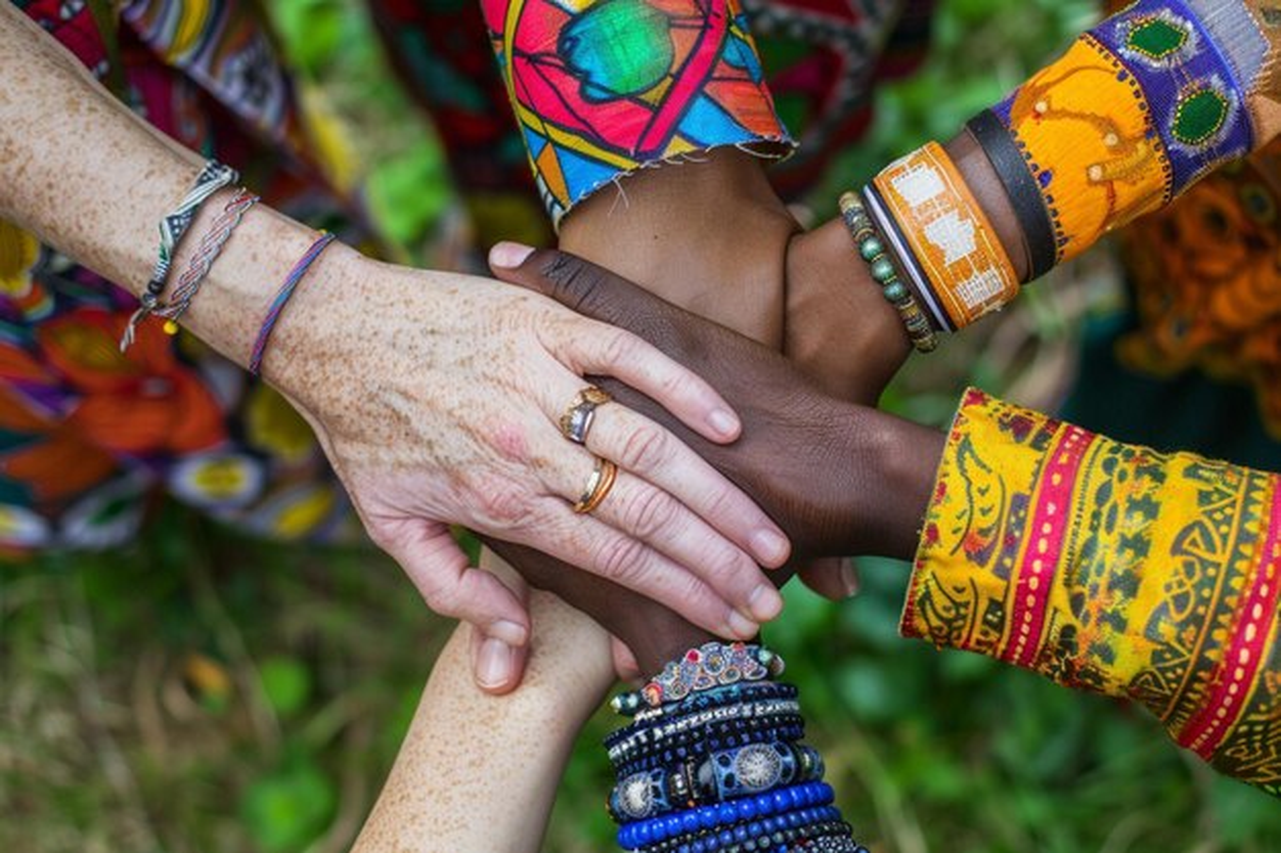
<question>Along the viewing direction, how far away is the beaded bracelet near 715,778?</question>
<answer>0.656m</answer>
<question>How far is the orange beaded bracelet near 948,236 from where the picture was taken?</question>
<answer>0.699m</answer>
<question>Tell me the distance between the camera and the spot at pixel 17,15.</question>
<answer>0.694m</answer>
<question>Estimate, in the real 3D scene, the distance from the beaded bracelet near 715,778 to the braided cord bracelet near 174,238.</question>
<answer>0.245m</answer>
